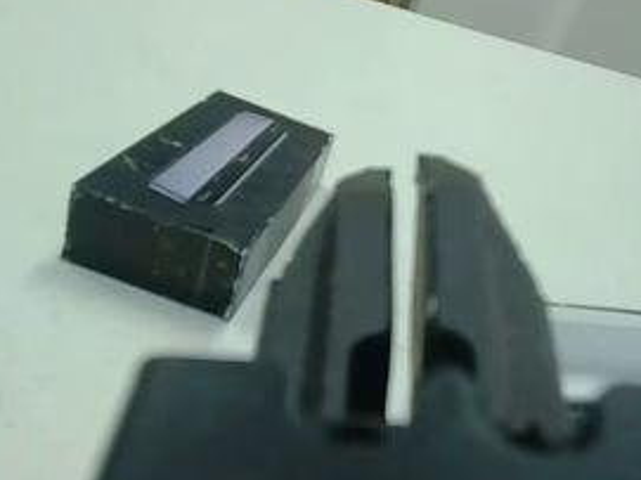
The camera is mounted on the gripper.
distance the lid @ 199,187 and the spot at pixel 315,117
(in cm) ~12.5 centimeters
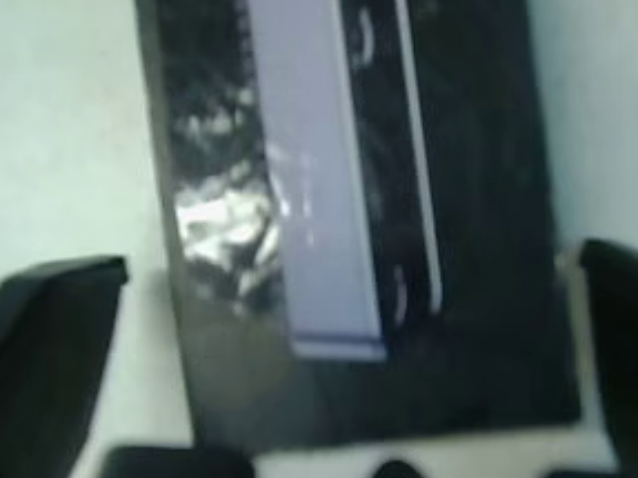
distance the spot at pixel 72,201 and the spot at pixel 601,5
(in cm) ~11.5 centimeters
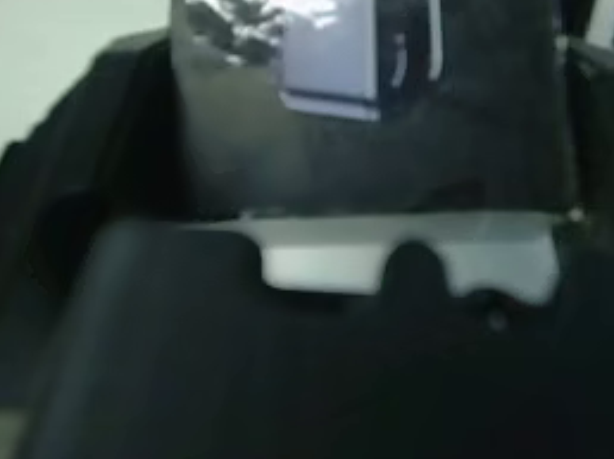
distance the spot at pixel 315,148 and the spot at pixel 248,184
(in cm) ~1.0 centimeters
